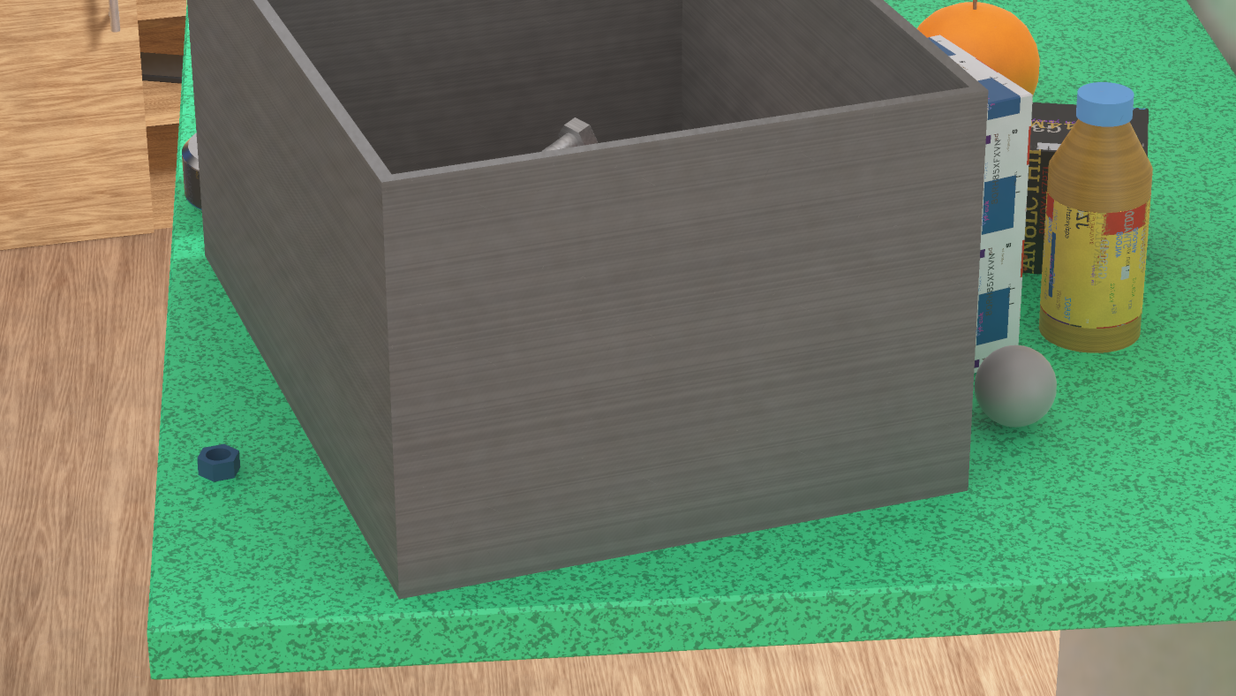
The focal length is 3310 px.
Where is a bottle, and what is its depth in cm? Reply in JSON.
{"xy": [1096, 227], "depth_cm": 177.2}
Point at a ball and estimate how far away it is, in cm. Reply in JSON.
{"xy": [1015, 386], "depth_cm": 170.7}
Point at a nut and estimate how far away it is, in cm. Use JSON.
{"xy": [218, 463], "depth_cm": 168.3}
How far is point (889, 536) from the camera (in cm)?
163.6
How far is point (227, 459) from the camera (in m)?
1.69
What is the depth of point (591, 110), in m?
1.96
